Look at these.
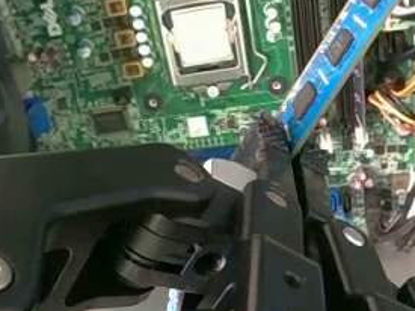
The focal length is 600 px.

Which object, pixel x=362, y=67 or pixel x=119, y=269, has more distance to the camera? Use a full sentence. Between pixel x=362, y=67 and pixel x=119, y=269, the more distant from the lens is pixel x=362, y=67.
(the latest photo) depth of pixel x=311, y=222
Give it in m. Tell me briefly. The z-distance from the camera to pixel x=311, y=222 is 0.127 meters.
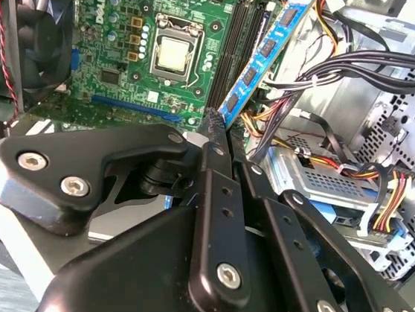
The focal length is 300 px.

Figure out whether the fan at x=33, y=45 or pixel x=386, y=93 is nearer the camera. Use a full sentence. Of the fan at x=33, y=45 and pixel x=386, y=93, the one nearer the lens is the fan at x=33, y=45.
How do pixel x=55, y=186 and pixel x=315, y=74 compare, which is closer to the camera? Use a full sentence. Of pixel x=55, y=186 and pixel x=315, y=74, the lower depth value goes to pixel x=55, y=186.
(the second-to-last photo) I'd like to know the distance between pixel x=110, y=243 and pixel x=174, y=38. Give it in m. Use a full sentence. The vector from pixel x=110, y=243 to pixel x=174, y=38 has a length of 0.242 meters.
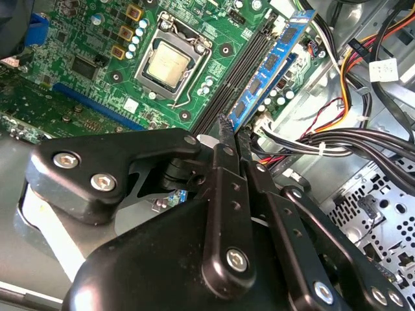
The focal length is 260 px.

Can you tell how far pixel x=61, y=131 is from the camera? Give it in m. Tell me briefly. The distance between the lens and pixel x=61, y=131 is 0.204 meters.
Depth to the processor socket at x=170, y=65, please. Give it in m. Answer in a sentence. The distance between the camera and the processor socket at x=170, y=65 comes out to 0.229 meters.
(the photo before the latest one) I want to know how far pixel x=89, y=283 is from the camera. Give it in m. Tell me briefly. Pixel x=89, y=283 appears at a camera distance of 0.056 meters.
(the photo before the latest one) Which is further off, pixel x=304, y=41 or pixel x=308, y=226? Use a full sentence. Given pixel x=304, y=41 and pixel x=308, y=226, the farther one from the lens is pixel x=304, y=41.
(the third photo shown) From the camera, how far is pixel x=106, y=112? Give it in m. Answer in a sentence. The distance between the camera and pixel x=106, y=112 comes out to 0.257 meters.
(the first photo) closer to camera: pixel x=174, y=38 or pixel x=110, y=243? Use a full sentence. Measured from the camera, the closer of pixel x=174, y=38 and pixel x=110, y=243 is pixel x=110, y=243.
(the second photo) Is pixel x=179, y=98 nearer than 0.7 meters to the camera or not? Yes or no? yes
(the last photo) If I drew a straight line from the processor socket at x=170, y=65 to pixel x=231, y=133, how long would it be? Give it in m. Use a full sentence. A string stretched from the processor socket at x=170, y=65 to pixel x=231, y=133 would measure 0.113 meters.
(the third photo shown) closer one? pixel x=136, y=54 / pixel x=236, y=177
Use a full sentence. Of pixel x=236, y=177 and pixel x=136, y=54, the one nearer the lens is pixel x=236, y=177.
